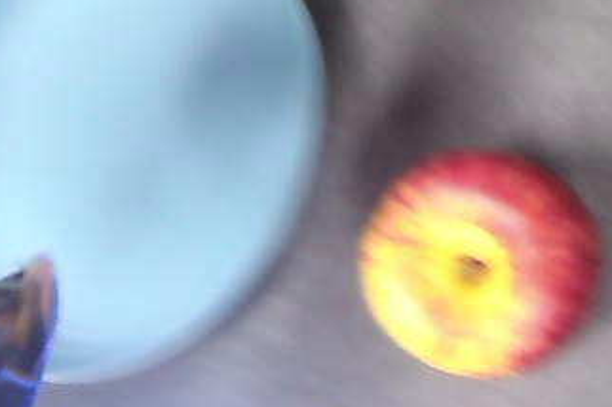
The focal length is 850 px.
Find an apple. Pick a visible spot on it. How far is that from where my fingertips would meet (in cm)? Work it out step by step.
Where the fingertips would meet: at (356, 284), depth ≈ 13.4 cm
Apple: at (479, 250), depth ≈ 24.5 cm
Ahead = object depth − fingertip depth = 24.5 − 13.4 = 11.1 cm
Right of the fingertips ≈ 3.5 cm
Down from the fingertips ≈ 1.2 cm
Distance = √(ahead² + right² + down²) = √(11.1² + 3.5² + 1.2²) = 11.7 cm
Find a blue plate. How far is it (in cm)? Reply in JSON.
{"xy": [124, 130], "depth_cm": 36.9}
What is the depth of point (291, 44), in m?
0.35
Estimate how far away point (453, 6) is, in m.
0.34
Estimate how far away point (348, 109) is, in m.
0.34
